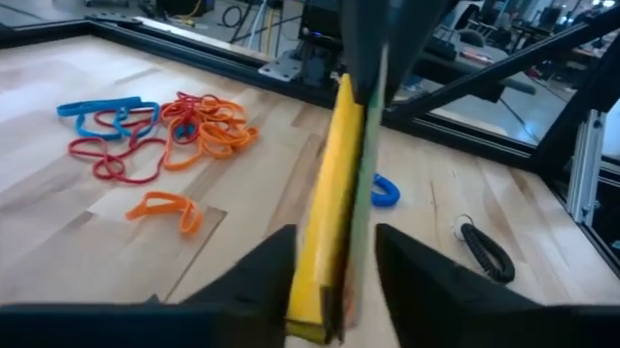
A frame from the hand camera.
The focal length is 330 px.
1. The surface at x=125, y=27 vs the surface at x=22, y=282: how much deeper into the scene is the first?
approx. 37 cm
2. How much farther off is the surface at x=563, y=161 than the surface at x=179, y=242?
approx. 23 cm
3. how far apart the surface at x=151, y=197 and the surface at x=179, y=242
approx. 4 cm
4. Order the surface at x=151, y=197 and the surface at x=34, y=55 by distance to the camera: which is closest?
the surface at x=151, y=197
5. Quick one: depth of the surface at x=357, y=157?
approx. 7 cm
